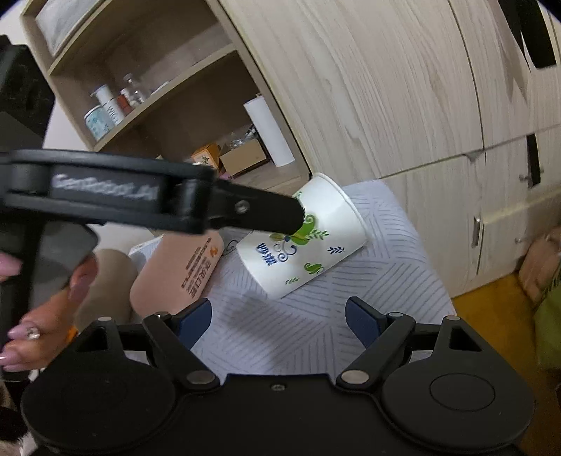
<question>Is the spot at pixel (189, 35) or is the spot at pixel (325, 304) the farther one from the camera?</question>
<answer>The spot at pixel (189, 35).</answer>
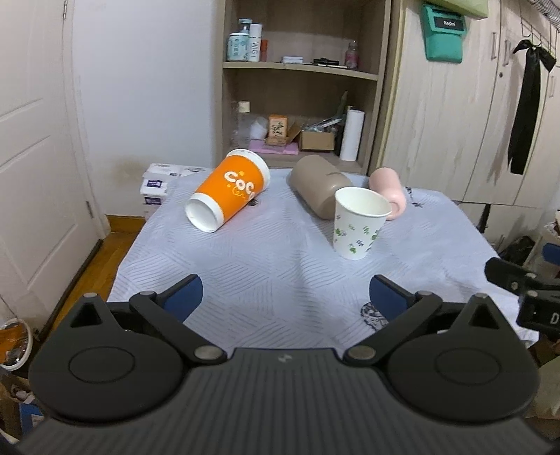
<question>Is the spot at pixel (331, 88) or is the spot at pixel (223, 331) the farther one from the camera?</question>
<answer>The spot at pixel (331, 88).</answer>
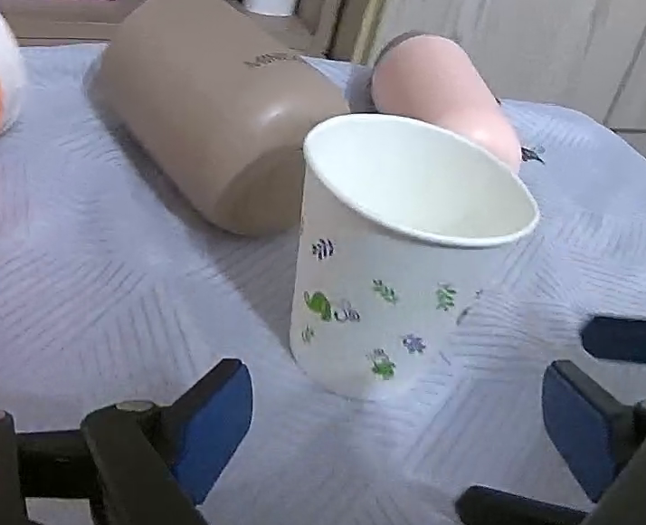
<question>Is the spot at pixel (460, 61) or is the spot at pixel (307, 320) the farther one from the camera?</question>
<answer>The spot at pixel (460, 61).</answer>
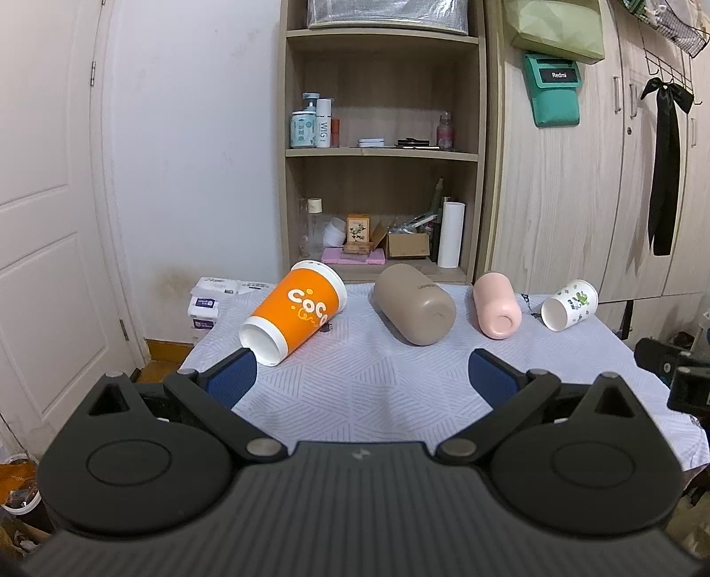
<question>Is the spot at pixel (313, 248) or is the spot at pixel (591, 203) the farther one from the camera?</question>
<answer>The spot at pixel (313, 248).</answer>
